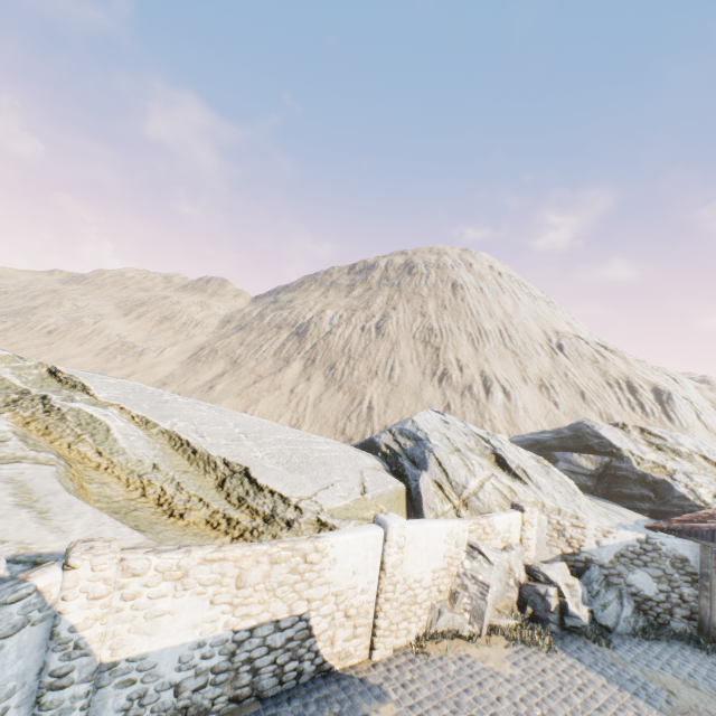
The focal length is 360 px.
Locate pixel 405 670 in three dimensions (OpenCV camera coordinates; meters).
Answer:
(1.13, 7.42, 8.49)

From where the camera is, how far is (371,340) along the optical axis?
57188mm

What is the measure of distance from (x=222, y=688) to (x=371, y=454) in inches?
399

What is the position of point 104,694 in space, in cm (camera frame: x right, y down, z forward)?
(-403, 535, 570)

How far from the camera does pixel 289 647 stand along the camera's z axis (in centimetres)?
754

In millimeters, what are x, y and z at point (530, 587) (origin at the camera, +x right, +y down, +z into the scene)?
(5484, 7295, 11359)

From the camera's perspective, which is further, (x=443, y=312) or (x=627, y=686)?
(x=443, y=312)

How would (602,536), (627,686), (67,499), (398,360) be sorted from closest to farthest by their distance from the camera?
(67,499) < (627,686) < (602,536) < (398,360)

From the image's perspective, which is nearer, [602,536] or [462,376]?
[602,536]

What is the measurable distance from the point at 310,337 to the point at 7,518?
53.1 meters

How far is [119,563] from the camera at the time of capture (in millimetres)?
5801

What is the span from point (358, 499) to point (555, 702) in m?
6.73

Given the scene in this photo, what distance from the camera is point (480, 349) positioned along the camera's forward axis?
183 ft

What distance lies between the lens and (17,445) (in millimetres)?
8891

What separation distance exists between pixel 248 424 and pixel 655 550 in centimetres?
1493

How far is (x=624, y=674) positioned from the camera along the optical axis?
9.49 meters

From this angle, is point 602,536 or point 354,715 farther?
point 602,536

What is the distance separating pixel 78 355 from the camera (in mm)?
56312

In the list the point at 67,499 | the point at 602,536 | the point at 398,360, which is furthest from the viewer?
the point at 398,360

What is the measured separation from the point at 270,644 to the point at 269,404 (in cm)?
3837

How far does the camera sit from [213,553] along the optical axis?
22.0 ft

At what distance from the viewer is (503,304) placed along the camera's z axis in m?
70.4

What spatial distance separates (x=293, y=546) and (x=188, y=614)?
2153mm
